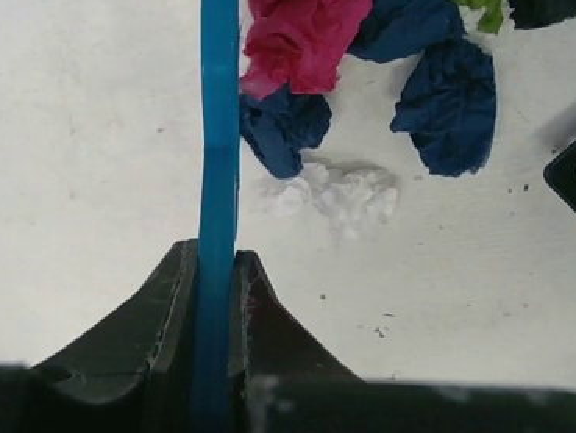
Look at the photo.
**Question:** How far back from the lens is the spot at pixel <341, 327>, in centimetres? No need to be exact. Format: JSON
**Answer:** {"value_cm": 37}

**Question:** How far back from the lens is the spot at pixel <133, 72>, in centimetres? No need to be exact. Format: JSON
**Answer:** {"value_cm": 28}

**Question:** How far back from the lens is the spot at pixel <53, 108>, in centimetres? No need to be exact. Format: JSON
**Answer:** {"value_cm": 30}

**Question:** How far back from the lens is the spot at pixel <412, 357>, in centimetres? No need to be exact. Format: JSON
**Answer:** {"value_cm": 38}

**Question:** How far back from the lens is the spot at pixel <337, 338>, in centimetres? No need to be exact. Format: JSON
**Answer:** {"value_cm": 38}

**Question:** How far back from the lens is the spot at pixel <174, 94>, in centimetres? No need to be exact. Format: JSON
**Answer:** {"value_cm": 28}

